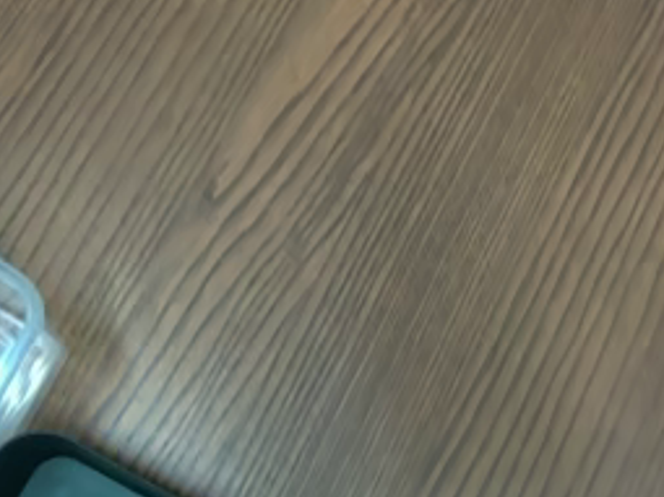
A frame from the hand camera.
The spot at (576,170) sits 46 centimetres from the camera.
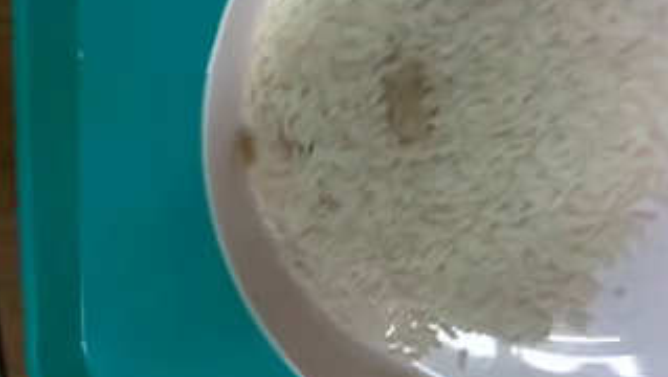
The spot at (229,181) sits 20 centimetres from the camera.
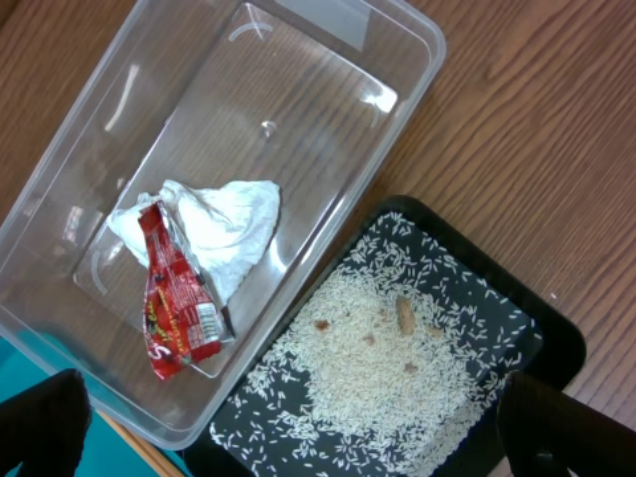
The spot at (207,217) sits 34 centimetres from the camera.
